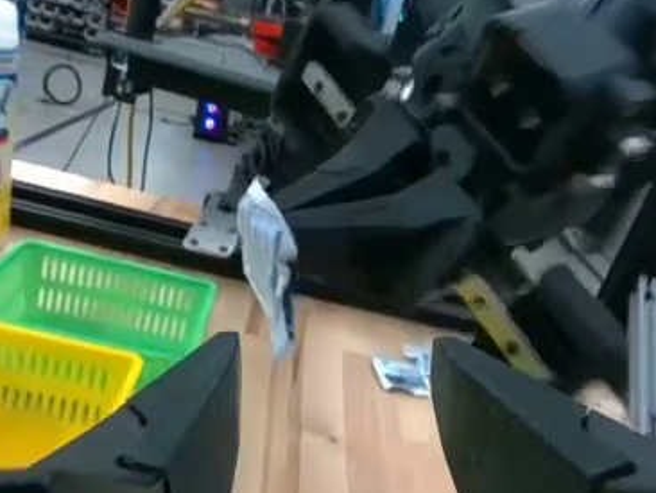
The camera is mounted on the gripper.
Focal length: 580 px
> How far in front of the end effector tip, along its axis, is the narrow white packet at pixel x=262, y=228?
The narrow white packet at pixel x=262, y=228 is 3.1 in ahead.
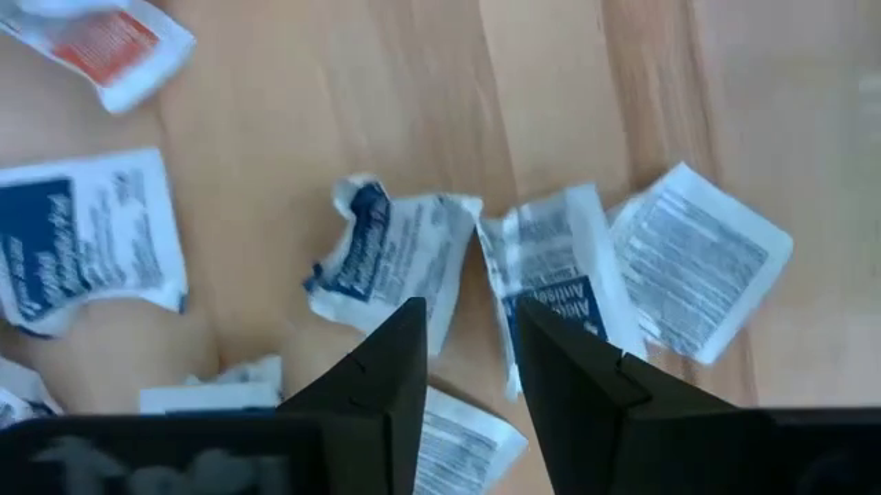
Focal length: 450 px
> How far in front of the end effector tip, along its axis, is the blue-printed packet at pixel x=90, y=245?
The blue-printed packet at pixel x=90, y=245 is 0.5 in ahead.
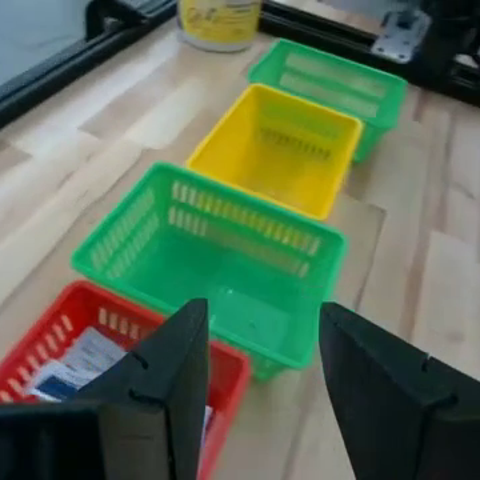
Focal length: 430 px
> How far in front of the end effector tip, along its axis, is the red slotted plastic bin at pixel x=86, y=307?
The red slotted plastic bin at pixel x=86, y=307 is 5.0 in ahead.
